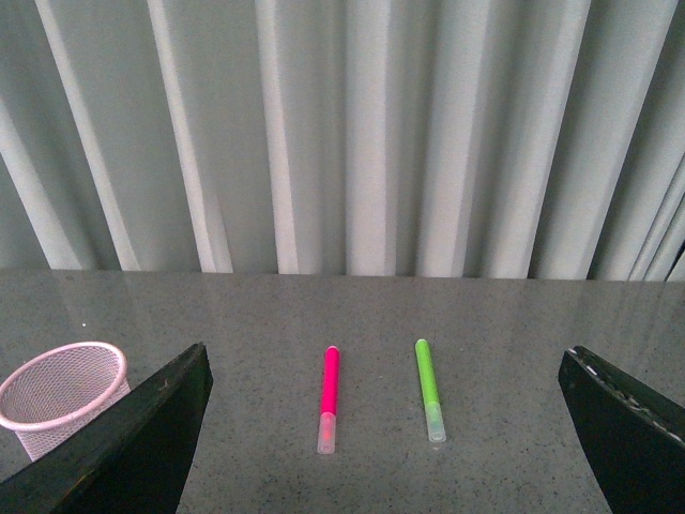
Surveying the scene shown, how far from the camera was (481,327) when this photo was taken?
54.7 centimetres

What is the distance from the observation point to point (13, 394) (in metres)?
0.328

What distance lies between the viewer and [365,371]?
1.561ft

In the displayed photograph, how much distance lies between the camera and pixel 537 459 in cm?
37.4

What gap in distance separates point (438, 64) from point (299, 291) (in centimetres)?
35.4

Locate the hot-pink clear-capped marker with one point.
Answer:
[328, 395]

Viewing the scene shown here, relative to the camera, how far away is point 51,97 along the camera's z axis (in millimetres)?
571

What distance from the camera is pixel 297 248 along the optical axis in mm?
638

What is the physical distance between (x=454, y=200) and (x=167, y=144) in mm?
418

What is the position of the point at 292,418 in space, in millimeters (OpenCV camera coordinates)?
(-50, 153, 418)

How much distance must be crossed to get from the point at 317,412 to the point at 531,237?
0.408 metres

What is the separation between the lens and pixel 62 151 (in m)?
0.610

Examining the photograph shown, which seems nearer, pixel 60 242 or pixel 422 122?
pixel 422 122

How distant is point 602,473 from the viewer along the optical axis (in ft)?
0.279

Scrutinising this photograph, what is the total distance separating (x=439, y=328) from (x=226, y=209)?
0.347 m

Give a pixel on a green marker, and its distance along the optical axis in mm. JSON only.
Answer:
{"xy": [428, 387], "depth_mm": 436}

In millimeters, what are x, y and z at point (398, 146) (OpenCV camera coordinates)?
(74, -155, 567)

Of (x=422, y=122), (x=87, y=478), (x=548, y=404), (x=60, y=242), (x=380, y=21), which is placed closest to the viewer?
(x=87, y=478)

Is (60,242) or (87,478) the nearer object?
(87,478)
